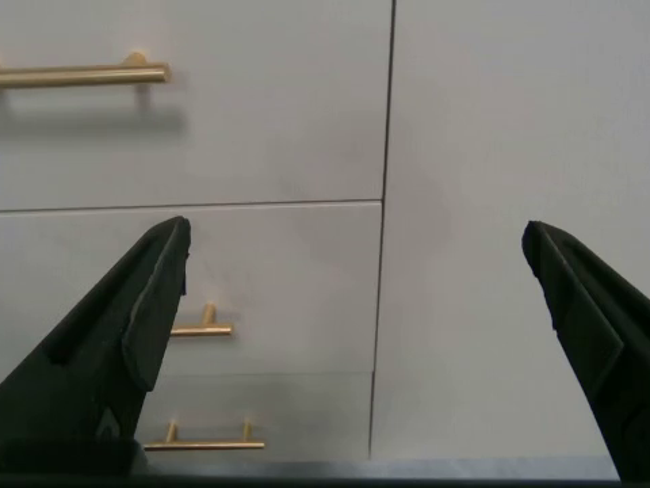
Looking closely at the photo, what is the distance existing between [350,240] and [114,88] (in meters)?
0.198

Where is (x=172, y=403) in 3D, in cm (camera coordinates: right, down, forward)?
(-18.0, 18.9, 52.6)

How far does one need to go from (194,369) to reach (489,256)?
32.3 cm

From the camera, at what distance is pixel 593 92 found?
11.21 inches

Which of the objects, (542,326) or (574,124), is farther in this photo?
(542,326)

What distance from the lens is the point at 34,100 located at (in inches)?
10.91

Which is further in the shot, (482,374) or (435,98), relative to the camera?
(482,374)

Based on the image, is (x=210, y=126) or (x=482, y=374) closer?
(x=210, y=126)

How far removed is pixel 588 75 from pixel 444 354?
30.6 cm

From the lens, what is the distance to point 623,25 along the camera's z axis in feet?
0.840

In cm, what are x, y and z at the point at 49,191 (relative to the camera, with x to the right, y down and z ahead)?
(-20.0, -3.8, 32.2)

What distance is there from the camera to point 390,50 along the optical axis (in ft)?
0.862

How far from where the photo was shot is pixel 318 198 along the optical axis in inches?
13.15

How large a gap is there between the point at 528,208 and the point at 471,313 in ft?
0.430

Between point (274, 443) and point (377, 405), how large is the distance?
0.164 metres

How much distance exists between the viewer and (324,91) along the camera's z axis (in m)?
0.279

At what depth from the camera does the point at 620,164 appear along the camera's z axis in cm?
32.4

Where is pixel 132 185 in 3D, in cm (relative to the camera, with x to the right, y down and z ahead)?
(-13.9, -4.2, 32.0)

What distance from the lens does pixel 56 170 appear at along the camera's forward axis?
31.0cm

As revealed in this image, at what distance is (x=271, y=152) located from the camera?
0.307 m

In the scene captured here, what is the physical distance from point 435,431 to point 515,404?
0.113 m
